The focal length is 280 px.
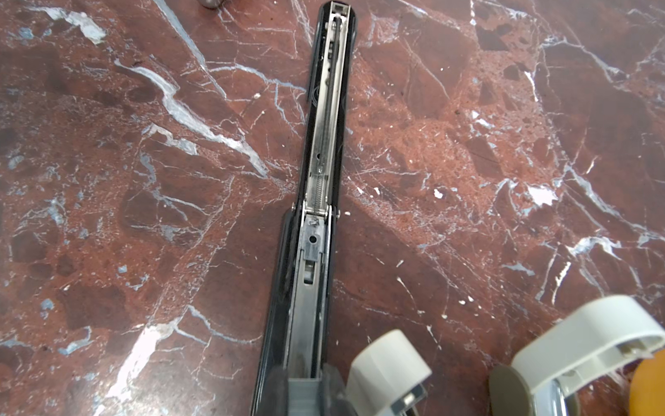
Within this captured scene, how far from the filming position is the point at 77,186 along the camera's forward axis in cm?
14.7

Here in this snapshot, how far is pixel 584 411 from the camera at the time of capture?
174 mm

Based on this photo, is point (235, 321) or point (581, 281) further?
point (581, 281)

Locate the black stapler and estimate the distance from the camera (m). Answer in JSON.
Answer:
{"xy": [326, 111], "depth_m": 0.167}

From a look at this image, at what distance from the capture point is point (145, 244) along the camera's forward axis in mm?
146

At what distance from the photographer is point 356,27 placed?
0.231 meters

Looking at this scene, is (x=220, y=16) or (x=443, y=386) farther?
(x=220, y=16)

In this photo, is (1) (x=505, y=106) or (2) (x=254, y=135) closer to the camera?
(2) (x=254, y=135)

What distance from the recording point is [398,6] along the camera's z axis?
0.249 meters

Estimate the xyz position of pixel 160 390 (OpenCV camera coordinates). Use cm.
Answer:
(-8.6, 8.5, 12.7)

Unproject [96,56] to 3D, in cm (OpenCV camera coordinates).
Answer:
(-16.0, -9.6, 17.5)

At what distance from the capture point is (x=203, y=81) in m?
0.187

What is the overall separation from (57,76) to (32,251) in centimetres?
10.9

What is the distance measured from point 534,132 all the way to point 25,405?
35.0 centimetres

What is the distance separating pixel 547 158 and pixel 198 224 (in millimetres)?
251

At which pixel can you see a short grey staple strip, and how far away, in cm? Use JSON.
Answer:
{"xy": [302, 399], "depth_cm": 7.9}

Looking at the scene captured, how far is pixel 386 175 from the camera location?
0.195 meters

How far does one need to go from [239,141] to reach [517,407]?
20.4cm

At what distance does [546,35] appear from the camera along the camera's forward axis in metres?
0.274
